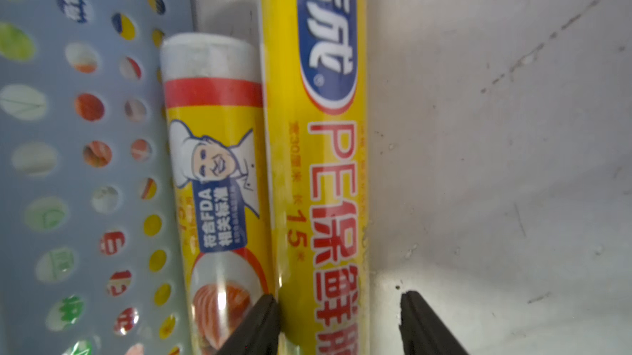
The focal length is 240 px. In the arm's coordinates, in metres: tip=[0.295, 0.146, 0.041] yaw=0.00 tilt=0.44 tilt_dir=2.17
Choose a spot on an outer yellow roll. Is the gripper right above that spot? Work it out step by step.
Outer yellow roll: pixel (322, 145)
Where the gripper would land: (340, 306)
Error right in the picture ≈ -0.002 m
Error up in the picture ≈ 0.059 m
Picture right, in the arm's axes = (cos(yaw), sin(yaw)) = (cos(0.00), sin(0.00)) = (1.000, 0.000)
Picture up, in the arm's axes = (-sin(yaw), cos(yaw)) = (0.000, 1.000)
Move = error right × picture right + error up × picture up = -0.002 × (1.000, 0.000) + 0.059 × (0.000, 1.000) = (-0.002, 0.059) m
Target = tip + move = (0.295, 0.146) + (-0.002, 0.059) = (0.293, 0.205) m
Distance to move = √((-0.002)² + 0.059²) = 0.059 m
Lined up (within 0.02 m)? 0.059 ≥ 0.02, so no
